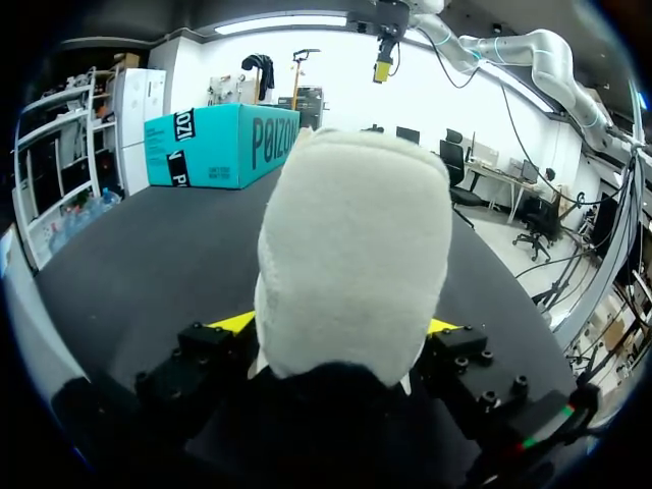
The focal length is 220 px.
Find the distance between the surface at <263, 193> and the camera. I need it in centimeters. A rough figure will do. 35 centimeters
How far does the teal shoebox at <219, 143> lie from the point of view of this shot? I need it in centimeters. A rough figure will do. 31 centimeters
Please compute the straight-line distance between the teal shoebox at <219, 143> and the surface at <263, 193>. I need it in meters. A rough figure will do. 0.13 meters
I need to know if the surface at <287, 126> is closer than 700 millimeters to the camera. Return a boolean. true
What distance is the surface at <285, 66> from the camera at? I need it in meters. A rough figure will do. 2.26 meters
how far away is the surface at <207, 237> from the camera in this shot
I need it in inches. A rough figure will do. 9 inches
